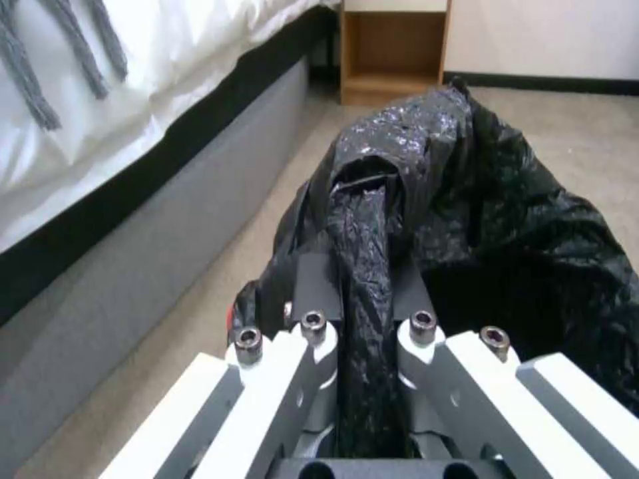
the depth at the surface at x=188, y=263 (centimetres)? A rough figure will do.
Approximately 65cm

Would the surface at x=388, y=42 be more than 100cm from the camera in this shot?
Yes

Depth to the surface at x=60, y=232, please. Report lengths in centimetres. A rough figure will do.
Approximately 39cm

